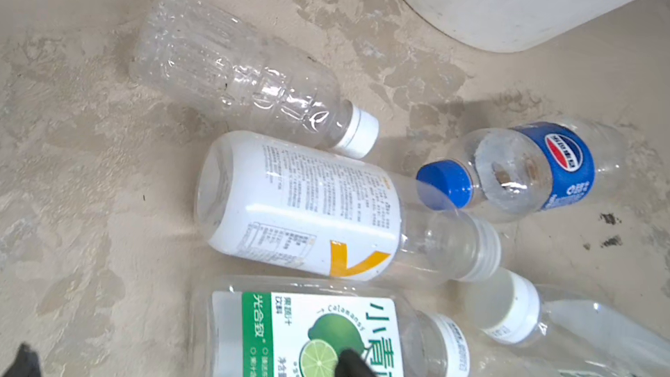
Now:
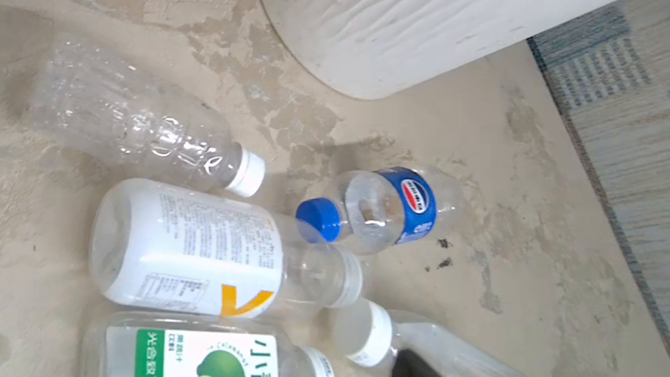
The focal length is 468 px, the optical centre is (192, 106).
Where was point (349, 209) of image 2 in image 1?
[480, 172]
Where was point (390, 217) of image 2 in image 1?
[534, 179]
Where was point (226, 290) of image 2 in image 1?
[336, 247]
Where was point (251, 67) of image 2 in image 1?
[362, 23]
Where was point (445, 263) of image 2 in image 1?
[612, 241]
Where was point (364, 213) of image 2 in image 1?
[499, 175]
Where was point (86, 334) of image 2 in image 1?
[194, 281]
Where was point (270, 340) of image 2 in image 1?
[388, 303]
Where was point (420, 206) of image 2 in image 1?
[572, 164]
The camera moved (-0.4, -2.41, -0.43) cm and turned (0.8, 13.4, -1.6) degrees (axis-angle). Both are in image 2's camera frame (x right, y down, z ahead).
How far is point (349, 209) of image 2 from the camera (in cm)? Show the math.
In image 1: (480, 172)
Lens distortion: small
Corrected for the turn = (480, 172) rotated by (-0.8, -13.4, 1.6) degrees = (345, 177)
Disparity in y = 177 - 209 = -32 px
Pixels from centre = 177 - 106 = 71 px
Depth = (focal length * move down - pixels from centre * move ahead) / disparity = (468 * (-2.41) - 71 * (-0.43)) / (-32) = (-1127.88 - (-30.53)) / (-32) = -1097.35 / (-32) = 34.3 cm
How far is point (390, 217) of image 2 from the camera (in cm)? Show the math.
In image 1: (534, 179)
Lens distortion: small, but non-square pixels can throw off triangulation
Estimated depth: about 34.3 cm
